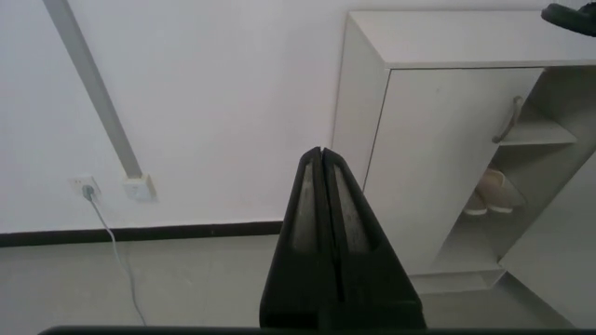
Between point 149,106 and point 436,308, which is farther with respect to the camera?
point 436,308

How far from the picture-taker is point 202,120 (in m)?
0.78

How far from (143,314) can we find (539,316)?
1235mm

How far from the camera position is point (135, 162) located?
849 mm

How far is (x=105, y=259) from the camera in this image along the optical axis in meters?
1.03

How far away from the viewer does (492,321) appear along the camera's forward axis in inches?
36.40

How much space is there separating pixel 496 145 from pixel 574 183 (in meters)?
0.28

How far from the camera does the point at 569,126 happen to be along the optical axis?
0.68 m

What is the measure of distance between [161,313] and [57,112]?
2.077ft

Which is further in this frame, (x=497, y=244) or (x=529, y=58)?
(x=497, y=244)

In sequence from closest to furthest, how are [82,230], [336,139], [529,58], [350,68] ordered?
[529,58], [350,68], [336,139], [82,230]

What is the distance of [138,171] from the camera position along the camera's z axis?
2.860 feet

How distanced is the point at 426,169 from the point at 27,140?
3.189ft

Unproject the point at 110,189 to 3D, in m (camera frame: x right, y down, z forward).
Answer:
(-0.563, 0.055, 0.915)

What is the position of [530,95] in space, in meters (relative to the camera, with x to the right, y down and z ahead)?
(0.605, -0.197, 0.777)

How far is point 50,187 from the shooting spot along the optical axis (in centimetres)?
89.8

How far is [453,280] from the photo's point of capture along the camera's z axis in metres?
1.00

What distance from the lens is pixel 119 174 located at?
87.8 centimetres

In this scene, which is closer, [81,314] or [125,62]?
[125,62]

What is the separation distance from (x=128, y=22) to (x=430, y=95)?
0.60 meters

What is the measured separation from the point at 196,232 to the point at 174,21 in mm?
695

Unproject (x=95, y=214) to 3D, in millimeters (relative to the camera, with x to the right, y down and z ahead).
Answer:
(-655, 141, 984)

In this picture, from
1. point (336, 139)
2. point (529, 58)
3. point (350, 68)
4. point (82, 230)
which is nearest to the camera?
point (529, 58)
